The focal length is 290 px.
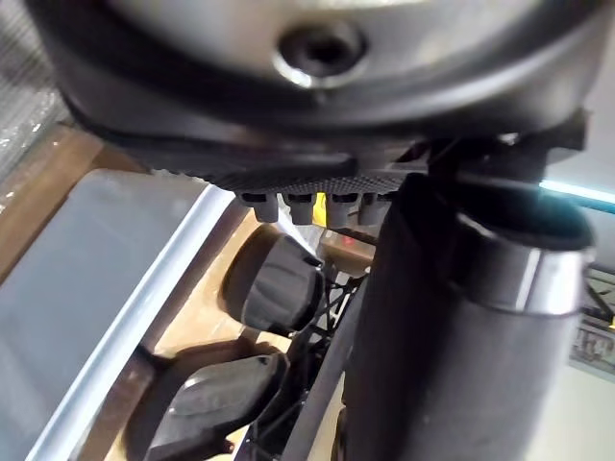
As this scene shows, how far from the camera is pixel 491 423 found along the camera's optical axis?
0.045m

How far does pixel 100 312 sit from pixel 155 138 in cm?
38.8

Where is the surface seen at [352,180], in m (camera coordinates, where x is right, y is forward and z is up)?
(0.008, 0.076, 0.018)

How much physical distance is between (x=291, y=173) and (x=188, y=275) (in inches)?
13.43

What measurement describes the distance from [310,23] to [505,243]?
1.54 inches

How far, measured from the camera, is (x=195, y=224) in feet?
1.116

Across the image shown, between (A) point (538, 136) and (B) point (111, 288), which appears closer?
(A) point (538, 136)

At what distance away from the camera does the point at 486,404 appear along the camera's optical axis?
44mm

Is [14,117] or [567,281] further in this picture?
[14,117]

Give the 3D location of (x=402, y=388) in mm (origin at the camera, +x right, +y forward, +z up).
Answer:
(14, 49, -24)

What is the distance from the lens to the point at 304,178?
0.232 feet

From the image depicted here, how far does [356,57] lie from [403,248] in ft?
0.099

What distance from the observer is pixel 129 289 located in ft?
1.105

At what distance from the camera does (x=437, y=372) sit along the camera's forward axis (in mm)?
44

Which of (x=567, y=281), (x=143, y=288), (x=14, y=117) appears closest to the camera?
(x=567, y=281)

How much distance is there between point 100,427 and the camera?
13.21 inches

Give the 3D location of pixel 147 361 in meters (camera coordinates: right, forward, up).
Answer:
(-0.211, 0.347, -0.140)

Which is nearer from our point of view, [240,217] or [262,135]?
[262,135]

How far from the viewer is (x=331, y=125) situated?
0.152 feet

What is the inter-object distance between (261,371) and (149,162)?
511 millimetres

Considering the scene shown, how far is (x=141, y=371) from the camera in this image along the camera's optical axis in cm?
34.5

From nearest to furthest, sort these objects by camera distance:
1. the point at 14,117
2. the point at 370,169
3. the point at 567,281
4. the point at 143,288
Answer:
the point at 567,281
the point at 370,169
the point at 143,288
the point at 14,117

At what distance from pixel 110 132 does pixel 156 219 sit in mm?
360
